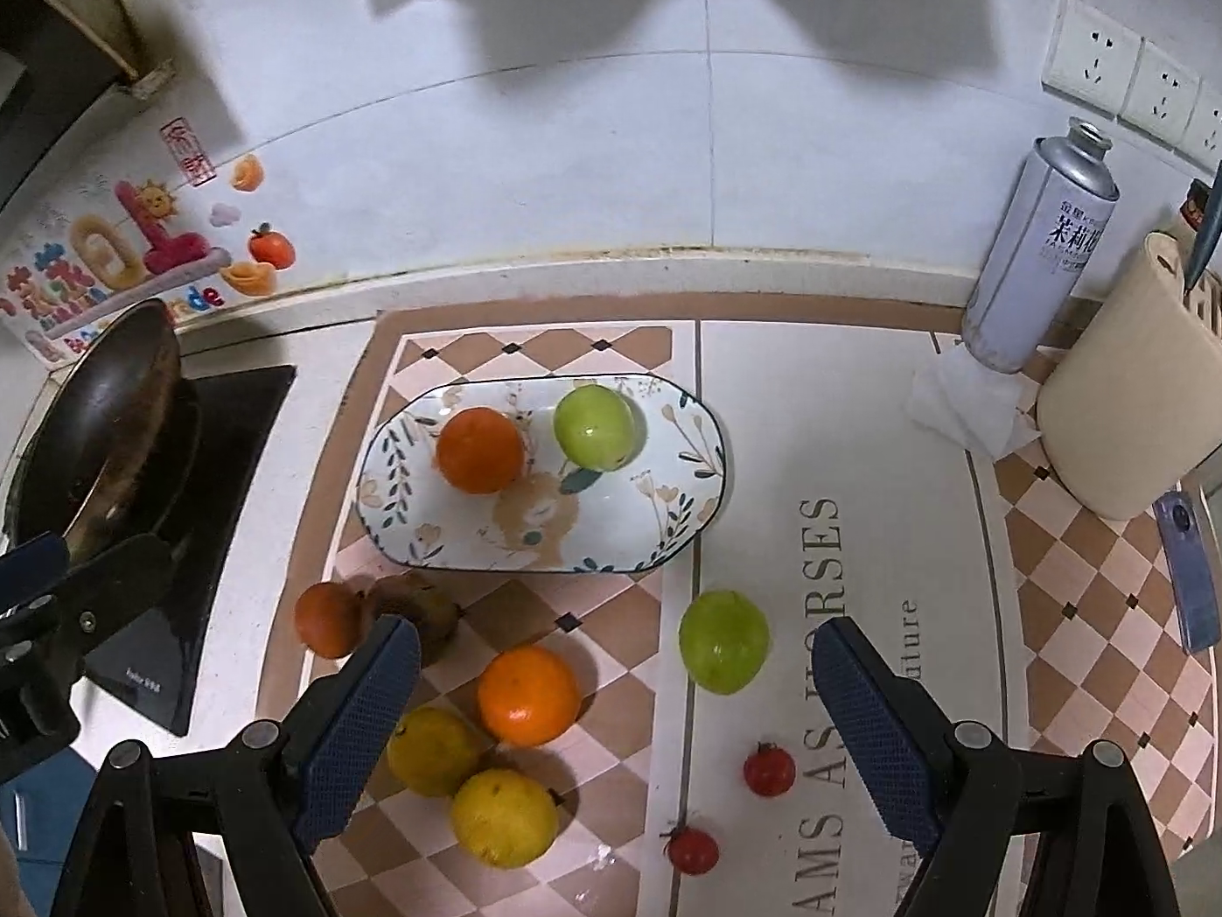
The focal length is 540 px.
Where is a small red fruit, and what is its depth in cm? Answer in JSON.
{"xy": [771, 773], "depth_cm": 26.9}
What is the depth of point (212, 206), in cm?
38.8
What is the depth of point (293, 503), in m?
0.430
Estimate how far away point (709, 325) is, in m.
0.462
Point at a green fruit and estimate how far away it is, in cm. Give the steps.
Pixel: (722, 627)
Endpoints: (692, 678), (752, 603)
Size in the image = √((752 − 692)² + (678 − 603)²) = 96 px
Actual size ≈ 5.6 cm
Distance = focal length × actual size / size in the image = 540 × 5.6 / 96 = 31.5 cm
